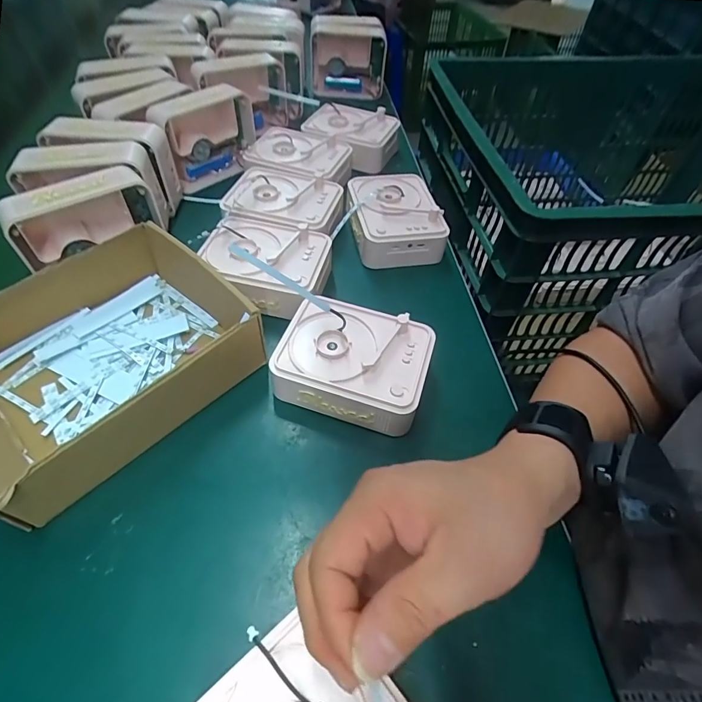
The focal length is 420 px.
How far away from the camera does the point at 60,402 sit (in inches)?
13.63

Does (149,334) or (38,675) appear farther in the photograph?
(149,334)

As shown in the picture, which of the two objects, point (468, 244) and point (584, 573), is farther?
point (468, 244)

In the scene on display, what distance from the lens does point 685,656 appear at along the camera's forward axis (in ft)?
0.740

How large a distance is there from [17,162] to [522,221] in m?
0.508

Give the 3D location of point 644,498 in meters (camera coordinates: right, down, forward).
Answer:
(0.143, 0.072, 0.206)

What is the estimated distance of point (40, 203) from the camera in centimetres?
35.6

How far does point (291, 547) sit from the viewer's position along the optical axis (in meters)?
0.296

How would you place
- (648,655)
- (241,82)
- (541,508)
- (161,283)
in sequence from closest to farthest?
(541,508)
(648,655)
(161,283)
(241,82)

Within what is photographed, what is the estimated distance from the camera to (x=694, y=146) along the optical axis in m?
0.854

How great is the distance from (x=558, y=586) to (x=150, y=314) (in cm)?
41.8

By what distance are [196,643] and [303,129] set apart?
1.928 ft

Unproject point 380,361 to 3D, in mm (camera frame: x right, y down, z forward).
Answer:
(24, 9, 346)

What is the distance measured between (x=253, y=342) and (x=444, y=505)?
0.239 m

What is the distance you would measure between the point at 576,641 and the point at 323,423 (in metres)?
0.230

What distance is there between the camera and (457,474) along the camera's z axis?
197 millimetres

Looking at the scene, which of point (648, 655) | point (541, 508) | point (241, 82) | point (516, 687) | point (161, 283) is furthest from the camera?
point (241, 82)

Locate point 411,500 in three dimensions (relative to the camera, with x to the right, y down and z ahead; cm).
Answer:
(2.7, 6.6, 18.6)

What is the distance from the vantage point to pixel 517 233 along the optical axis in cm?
46.2

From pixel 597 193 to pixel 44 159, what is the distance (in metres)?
1.005

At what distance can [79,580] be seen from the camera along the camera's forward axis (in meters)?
0.274

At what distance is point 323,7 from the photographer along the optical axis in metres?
1.041

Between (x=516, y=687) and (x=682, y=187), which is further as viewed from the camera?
(x=682, y=187)
